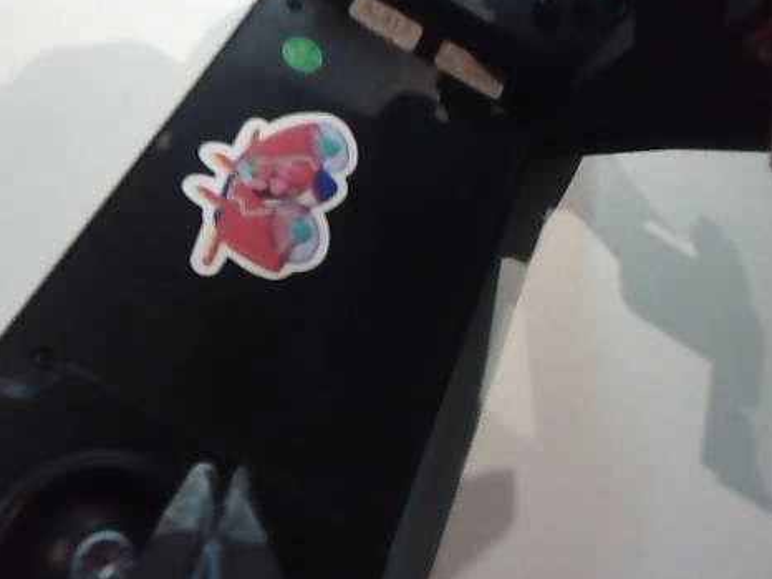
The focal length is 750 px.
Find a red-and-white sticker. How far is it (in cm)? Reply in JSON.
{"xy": [270, 193], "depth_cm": 16.1}
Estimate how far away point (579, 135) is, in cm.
18.6
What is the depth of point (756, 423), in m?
0.215
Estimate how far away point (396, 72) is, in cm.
18.7
